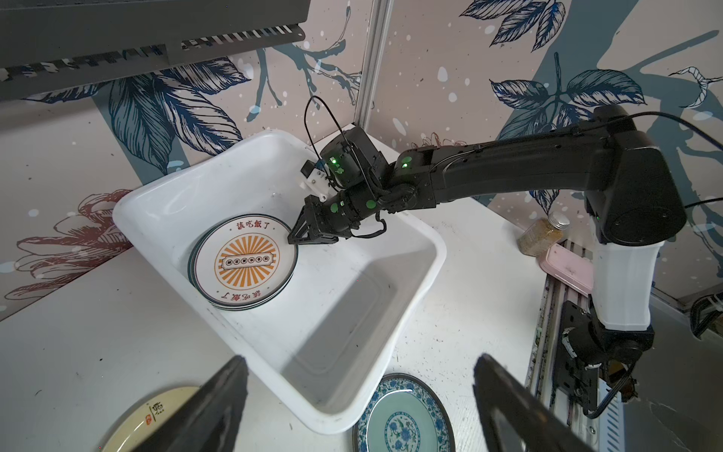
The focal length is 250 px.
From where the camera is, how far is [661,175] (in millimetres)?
228

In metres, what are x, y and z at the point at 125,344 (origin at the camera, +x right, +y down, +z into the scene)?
(-0.354, 0.176, 0.384)

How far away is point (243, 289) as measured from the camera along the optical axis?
0.440 m

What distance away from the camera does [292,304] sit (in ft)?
1.526

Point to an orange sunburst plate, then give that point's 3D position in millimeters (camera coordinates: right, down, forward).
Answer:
(245,263), at (-213, 74, 474)

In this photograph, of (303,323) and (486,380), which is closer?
(486,380)

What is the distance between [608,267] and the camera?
332mm

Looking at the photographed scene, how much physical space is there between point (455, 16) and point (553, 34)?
213 millimetres

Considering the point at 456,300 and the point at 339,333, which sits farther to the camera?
the point at 456,300

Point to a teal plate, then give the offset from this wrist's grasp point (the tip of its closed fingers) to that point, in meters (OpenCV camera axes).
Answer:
(403,419), offset (0.068, 0.233, 0.294)

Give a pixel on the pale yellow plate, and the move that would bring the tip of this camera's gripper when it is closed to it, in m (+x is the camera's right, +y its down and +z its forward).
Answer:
(157,414), offset (-0.269, 0.192, 0.245)

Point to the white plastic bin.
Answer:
(390,324)

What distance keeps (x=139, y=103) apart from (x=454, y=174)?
0.484 meters

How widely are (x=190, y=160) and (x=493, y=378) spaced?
0.595 meters

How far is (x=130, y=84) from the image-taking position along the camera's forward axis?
0.376m

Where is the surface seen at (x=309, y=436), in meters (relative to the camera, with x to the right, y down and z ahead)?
(-0.070, 0.285, 0.359)

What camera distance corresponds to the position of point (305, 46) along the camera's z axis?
590mm

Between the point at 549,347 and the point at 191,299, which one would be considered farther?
the point at 549,347

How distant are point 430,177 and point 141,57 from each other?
0.332 meters

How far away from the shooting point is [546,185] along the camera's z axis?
0.933ft

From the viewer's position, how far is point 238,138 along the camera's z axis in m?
0.573
